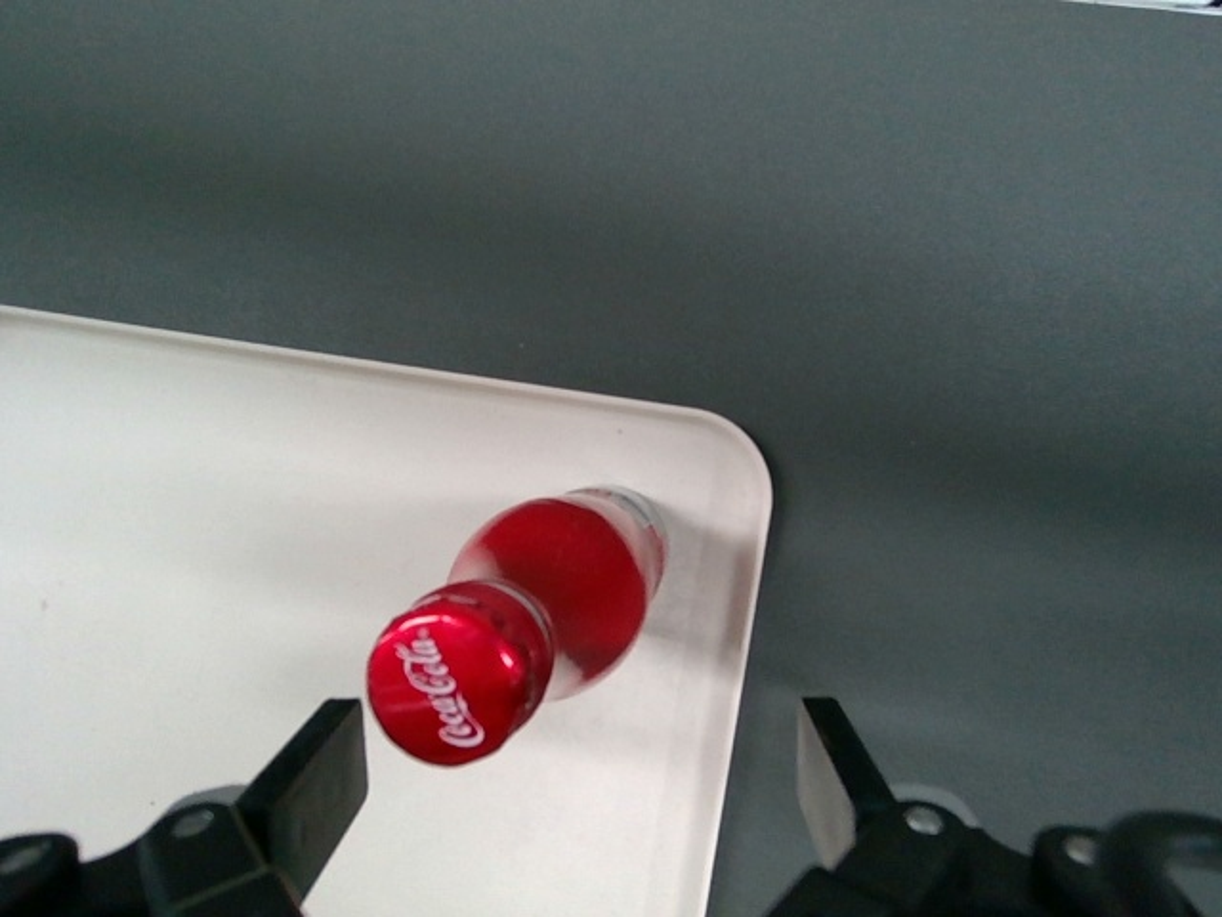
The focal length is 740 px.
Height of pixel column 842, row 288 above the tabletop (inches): 0
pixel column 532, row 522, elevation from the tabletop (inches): 5
